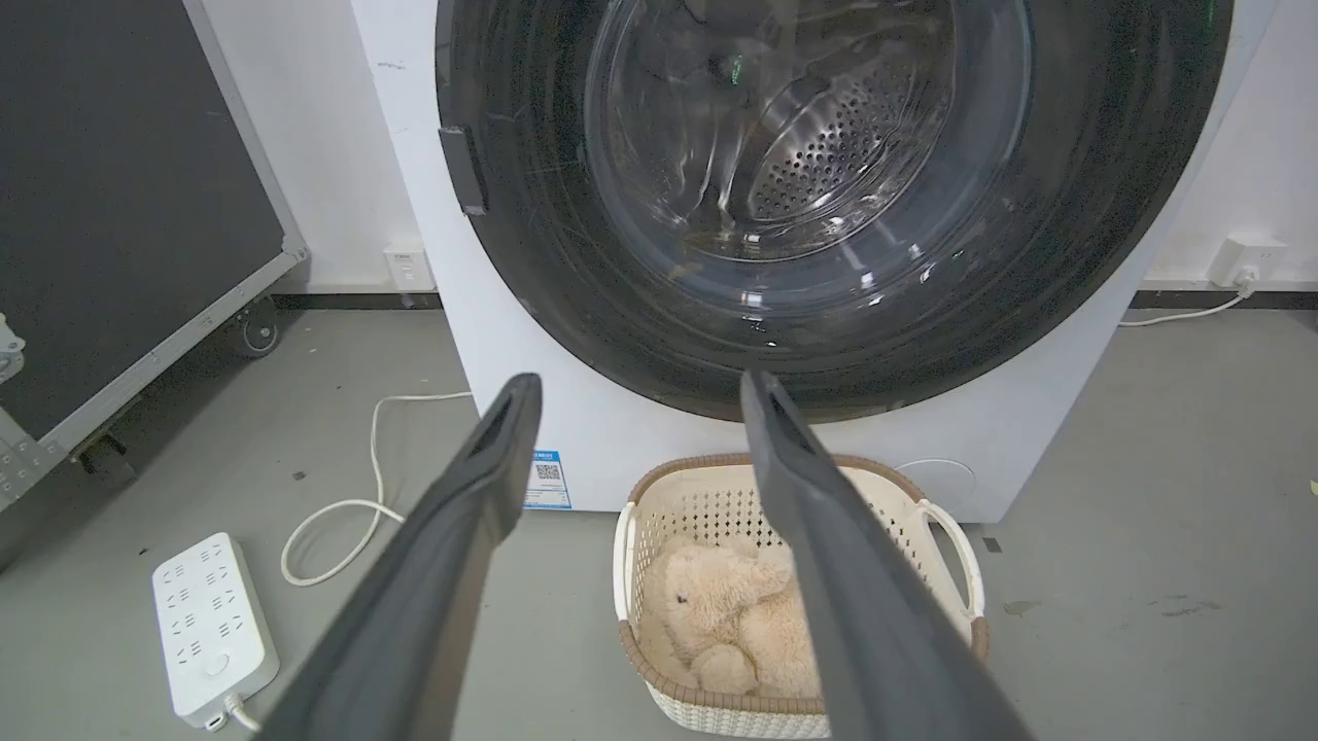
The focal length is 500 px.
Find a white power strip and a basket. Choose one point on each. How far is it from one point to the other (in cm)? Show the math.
White power strip: pixel (221, 662), depth ≈ 51.1 cm
Basket: pixel (693, 500), depth ≈ 55.7 cm
Difference across the image ≈ 53.0 cm
Depth difference = 55.7 − 51.1 = 4.6 cm
Straight-line distance = √(difference across the image² + depth difference²) = √(53.0² + 4.6²) = 53.2 cm
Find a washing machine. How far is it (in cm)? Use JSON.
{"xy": [830, 191], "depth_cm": 41.9}
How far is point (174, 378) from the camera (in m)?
0.998
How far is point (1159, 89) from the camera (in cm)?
28.2
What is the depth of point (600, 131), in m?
0.384
